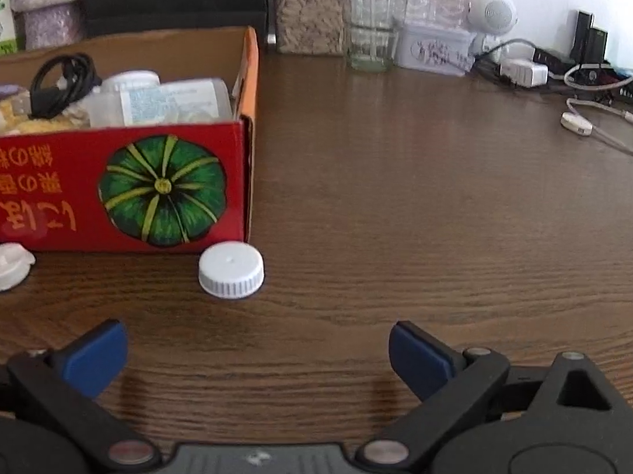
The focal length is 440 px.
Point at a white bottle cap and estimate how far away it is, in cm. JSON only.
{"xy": [228, 268], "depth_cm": 19.0}
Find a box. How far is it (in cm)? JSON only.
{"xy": [423, 47], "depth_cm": 51.2}
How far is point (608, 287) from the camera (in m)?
0.19
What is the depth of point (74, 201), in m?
0.19
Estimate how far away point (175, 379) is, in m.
0.15
